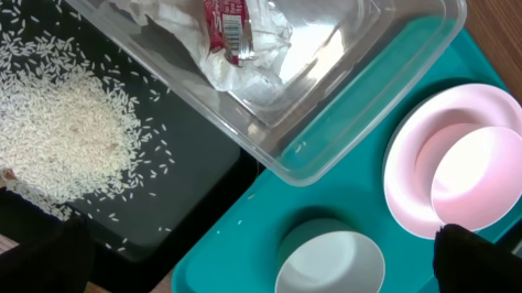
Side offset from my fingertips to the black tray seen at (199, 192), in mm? 66 mm left or so.
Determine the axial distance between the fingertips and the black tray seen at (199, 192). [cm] 21.7 cm forward.
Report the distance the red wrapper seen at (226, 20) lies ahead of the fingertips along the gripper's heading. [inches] It's 8.3 in.
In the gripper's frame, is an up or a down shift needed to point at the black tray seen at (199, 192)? The gripper should go down.
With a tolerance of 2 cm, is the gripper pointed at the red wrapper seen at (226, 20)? No
